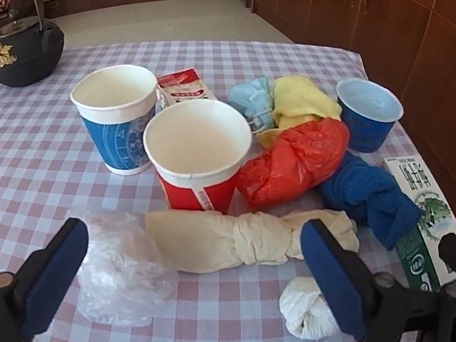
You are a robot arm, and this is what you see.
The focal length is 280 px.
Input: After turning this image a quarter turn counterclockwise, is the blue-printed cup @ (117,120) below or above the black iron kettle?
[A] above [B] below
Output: A
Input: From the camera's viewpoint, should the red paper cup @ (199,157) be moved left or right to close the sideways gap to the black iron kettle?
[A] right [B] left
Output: B
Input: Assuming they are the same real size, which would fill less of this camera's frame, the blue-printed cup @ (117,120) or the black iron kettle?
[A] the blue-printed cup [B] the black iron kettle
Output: B
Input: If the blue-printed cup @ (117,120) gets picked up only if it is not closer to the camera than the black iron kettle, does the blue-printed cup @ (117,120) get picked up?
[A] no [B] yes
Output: A
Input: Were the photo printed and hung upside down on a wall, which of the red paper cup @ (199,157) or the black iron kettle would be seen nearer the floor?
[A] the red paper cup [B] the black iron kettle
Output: B
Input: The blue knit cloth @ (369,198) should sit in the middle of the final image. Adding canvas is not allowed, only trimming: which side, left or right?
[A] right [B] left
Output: B
